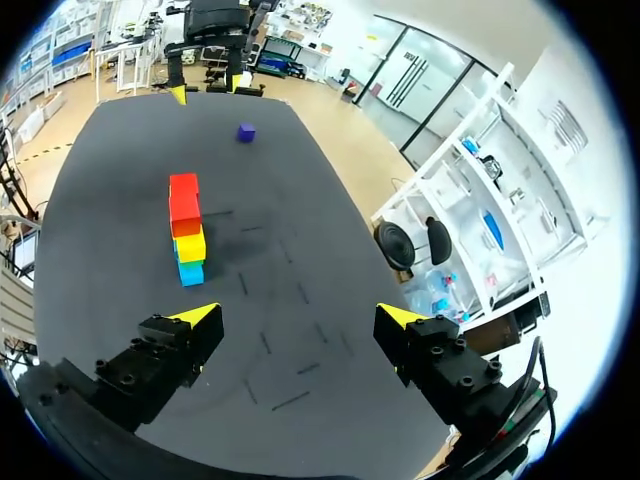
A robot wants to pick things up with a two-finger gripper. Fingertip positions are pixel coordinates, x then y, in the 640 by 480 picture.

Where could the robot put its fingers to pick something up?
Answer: [[162, 225], [208, 220]]

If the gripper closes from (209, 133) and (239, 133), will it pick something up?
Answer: No

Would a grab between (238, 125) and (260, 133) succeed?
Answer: No

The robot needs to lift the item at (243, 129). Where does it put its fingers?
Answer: [[233, 131], [257, 139]]

